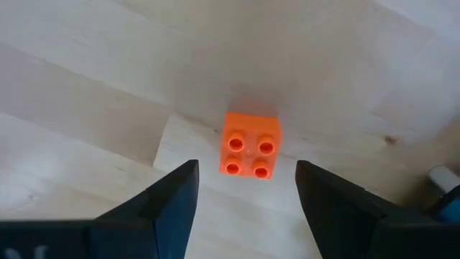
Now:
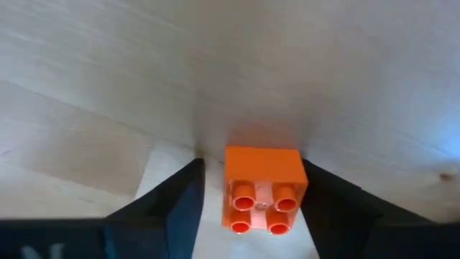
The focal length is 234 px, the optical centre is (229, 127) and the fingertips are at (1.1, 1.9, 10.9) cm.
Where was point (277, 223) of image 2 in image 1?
[260, 166]
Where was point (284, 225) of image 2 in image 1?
[265, 169]
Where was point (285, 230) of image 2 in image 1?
[266, 174]
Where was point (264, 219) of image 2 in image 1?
[251, 167]
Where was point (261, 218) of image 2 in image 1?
[249, 166]
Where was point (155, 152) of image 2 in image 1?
[170, 124]
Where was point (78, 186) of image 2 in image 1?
[116, 155]
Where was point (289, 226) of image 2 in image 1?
[269, 172]
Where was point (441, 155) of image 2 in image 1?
[382, 121]
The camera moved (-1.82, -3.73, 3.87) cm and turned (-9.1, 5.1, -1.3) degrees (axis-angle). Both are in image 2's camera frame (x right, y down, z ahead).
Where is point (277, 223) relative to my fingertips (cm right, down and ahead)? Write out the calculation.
Same point in image 1: (260, 166)
Lens distortion: small
With the camera's turn undone = (260, 166) rotated by (9.1, -5.1, 1.3) degrees = (238, 129)
Disparity in y = 129 - 223 = -94 px
Pixels from centre = 129 - 127 = 2 px
Depth = (focal length * move down - pixels from centre * move ahead) / disparity = (234 * (-3.73) - 2 * 3.87) / (-94) = (-872.82 - 7.74) / (-94) = -880.56 / (-94) = 9.4 cm
Right of the camera = (x - centre x) * depth / focal length = (277 - 229) * 9.4 / 234 = 1.9 cm
Down from the camera = (y - centre y) * depth / focal length = (223 - 127) * 9.4 / 234 = 3.9 cm
Offset = (right, down, depth) - fingertips = (1.9, 3.9, 9.4) - (1.1, 1.9, 10.9) = (0.8, 2.0, -1.5) cm
Between the fingers? maybe
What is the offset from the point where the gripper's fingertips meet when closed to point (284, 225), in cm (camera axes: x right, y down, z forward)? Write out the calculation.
Same point in image 1: (265, 169)
Lens distortion: small
With the camera's turn undone = (265, 169) rotated by (9.1, -5.1, 1.3) degrees = (243, 132)
Disparity in y = 132 - 225 = -93 px
Pixels from centre = 132 - 127 = 5 px
Depth = (focal length * move down - pixels from centre * move ahead) / disparity = (234 * (-3.73) - 5 * 3.87) / (-93) = (-872.82 - 19.35) / (-93) = -892.17 / (-93) = 9.6 cm
Right of the camera = (x - centre x) * depth / focal length = (284 - 229) * 9.6 / 234 = 2.3 cm
Down from the camera = (y - centre y) * depth / focal length = (225 - 127) * 9.6 / 234 = 4.0 cm
Offset = (right, down, depth) - fingertips = (2.3, 4.0, 9.6) - (1.1, 1.9, 10.9) = (1.2, 2.1, -1.3) cm
Between the fingers? maybe
